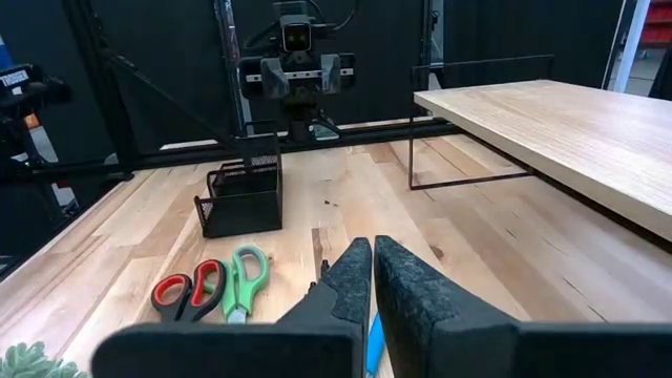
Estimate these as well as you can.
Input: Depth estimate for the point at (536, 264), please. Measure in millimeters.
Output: Depth: 350 millimeters.
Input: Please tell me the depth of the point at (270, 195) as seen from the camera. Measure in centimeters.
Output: About 45.3 centimeters.
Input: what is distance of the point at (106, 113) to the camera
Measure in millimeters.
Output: About 659 millimeters from the camera.
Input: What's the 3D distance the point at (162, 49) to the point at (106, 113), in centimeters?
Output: Straight line: 87.4 centimeters.
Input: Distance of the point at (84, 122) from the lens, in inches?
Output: Depth: 61.6 inches.
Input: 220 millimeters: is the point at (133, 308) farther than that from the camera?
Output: yes
